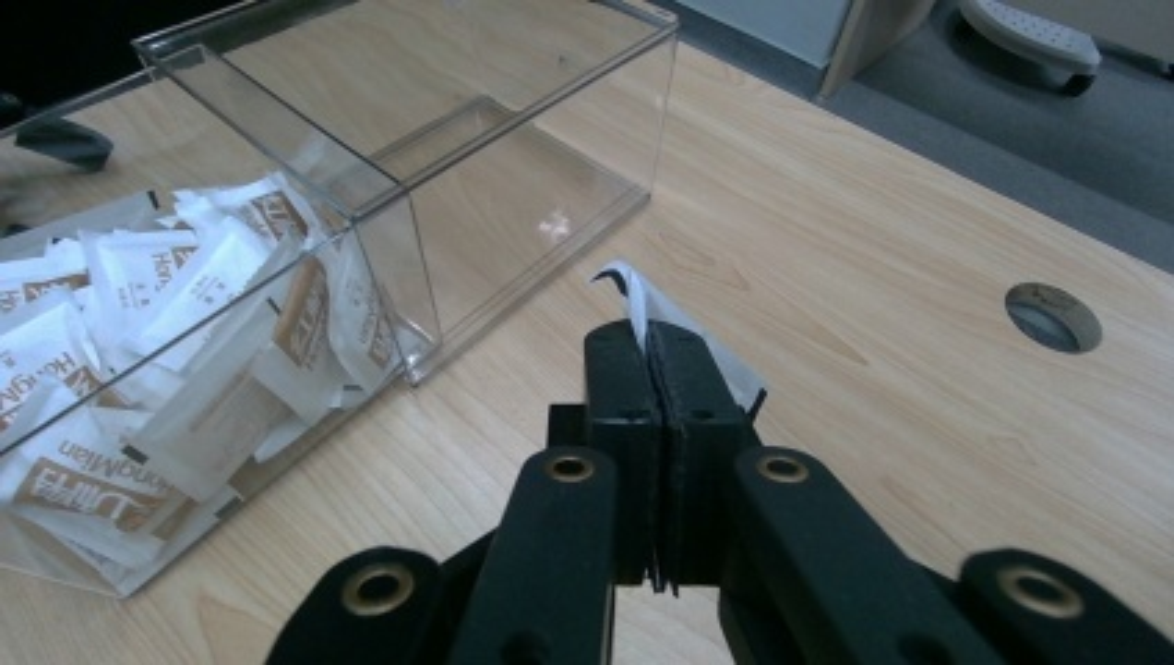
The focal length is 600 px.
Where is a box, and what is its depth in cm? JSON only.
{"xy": [292, 209], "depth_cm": 28.2}
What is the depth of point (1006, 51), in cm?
168.1
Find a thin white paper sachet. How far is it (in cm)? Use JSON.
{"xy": [657, 308], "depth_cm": 12.7}
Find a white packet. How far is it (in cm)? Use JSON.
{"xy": [222, 267], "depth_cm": 24.5}
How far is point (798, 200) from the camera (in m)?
0.377
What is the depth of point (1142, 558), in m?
0.252
